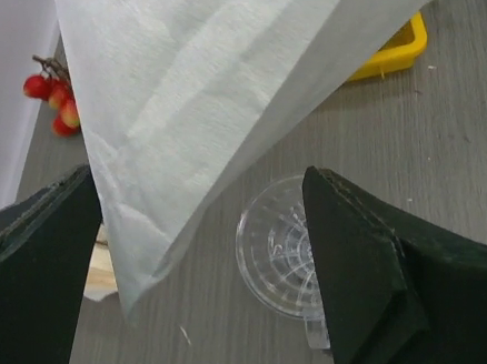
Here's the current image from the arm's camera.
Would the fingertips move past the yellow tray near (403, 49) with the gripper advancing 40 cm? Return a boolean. True
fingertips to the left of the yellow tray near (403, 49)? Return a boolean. True
